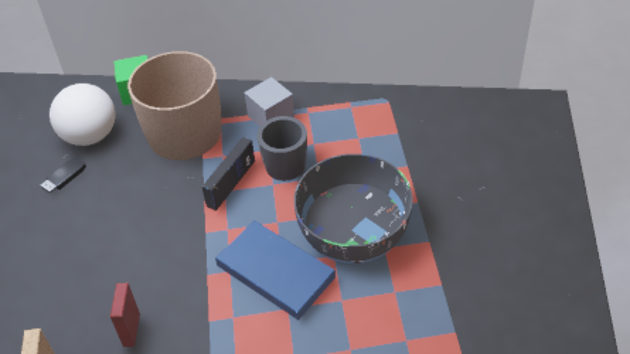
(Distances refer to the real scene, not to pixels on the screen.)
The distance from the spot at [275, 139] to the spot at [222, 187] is 77 mm.
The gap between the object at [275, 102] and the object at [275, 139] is 26 mm.
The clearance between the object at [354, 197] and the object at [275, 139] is 23 mm.
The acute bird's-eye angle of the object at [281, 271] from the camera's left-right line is 38 deg.
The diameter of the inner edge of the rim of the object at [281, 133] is 40 mm.
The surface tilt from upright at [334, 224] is 90 deg.
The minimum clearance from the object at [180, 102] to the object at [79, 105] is 26 mm.
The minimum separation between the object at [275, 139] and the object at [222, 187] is 8 mm.
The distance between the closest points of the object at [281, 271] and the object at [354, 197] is 8 mm.
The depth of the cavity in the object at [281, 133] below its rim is 40 mm.
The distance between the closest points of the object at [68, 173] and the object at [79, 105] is 13 mm.
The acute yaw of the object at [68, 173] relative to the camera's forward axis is 41 deg.
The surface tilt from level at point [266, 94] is 0 deg.
